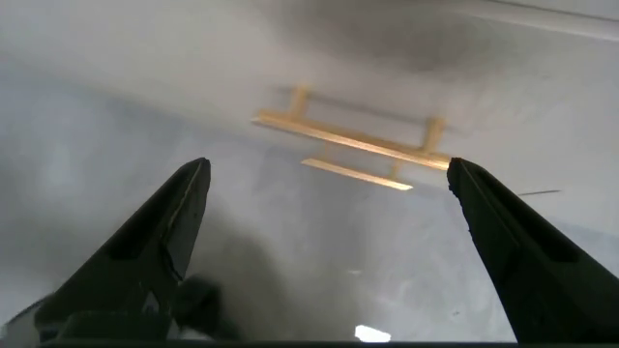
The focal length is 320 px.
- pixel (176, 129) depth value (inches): 27
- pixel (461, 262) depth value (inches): 23
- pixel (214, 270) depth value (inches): 25
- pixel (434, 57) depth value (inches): 6
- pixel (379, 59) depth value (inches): 7
